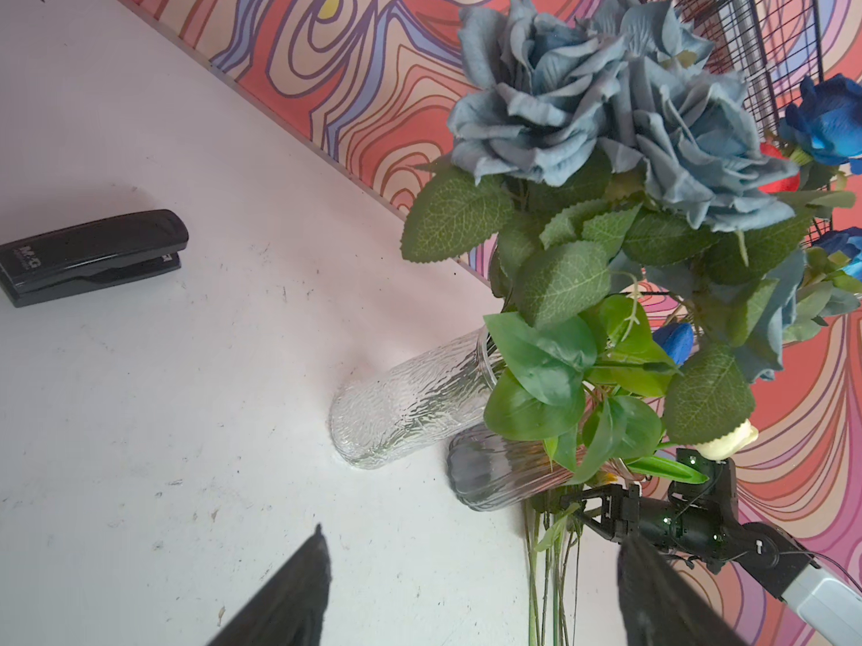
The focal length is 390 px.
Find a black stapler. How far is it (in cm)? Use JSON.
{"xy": [88, 256], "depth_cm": 25.3}
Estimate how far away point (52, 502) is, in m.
0.23
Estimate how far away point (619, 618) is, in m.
0.65
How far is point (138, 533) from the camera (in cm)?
25.3
